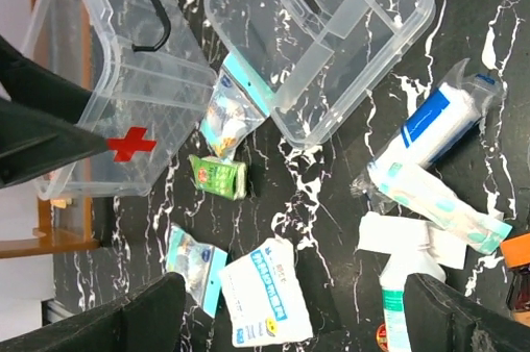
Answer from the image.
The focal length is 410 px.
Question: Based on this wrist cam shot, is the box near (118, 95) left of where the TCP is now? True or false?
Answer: True

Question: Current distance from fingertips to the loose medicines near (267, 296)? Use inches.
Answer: ~9.5 in

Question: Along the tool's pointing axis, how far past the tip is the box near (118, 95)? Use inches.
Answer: ~9.7 in

